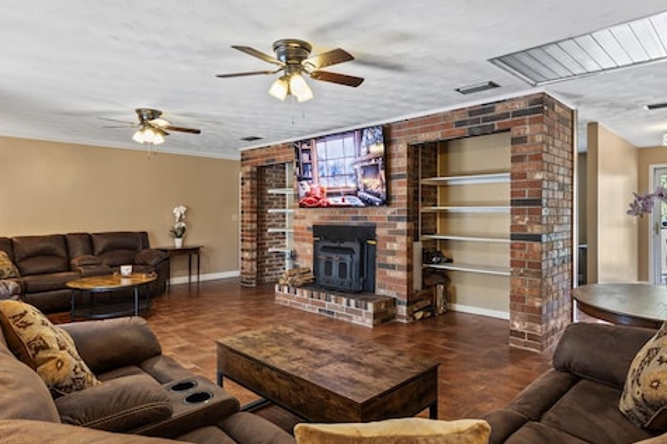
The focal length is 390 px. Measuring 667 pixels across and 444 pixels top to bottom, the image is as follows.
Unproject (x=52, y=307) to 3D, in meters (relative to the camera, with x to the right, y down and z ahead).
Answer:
(-3.31, 1.01, 4.98)

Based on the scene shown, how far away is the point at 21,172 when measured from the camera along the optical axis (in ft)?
19.2

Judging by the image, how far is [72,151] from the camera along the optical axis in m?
6.23

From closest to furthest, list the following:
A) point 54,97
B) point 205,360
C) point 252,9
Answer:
point 252,9 → point 205,360 → point 54,97

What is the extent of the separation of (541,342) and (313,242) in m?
3.18

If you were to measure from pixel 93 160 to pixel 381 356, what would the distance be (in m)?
6.05

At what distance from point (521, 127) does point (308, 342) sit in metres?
2.70

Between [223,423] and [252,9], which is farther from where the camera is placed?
[252,9]

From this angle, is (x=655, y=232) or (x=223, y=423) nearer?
(x=223, y=423)

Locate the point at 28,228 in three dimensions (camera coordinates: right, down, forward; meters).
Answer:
(-4.26, 0.09, 5.93)

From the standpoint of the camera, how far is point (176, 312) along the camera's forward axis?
197 inches

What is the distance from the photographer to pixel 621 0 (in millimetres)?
1848

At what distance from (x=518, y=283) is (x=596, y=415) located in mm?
2231

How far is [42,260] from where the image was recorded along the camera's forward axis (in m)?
5.52

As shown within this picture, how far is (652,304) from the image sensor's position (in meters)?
1.95

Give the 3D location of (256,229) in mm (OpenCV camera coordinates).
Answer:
(-1272, 128, 6774)

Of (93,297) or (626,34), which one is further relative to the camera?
(93,297)

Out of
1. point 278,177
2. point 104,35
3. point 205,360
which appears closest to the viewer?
point 104,35

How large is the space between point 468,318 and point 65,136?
19.9ft

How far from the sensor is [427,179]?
4603 mm

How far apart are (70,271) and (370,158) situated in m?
4.28

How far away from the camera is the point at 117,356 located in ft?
7.21

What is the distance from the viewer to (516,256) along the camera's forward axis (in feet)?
11.7
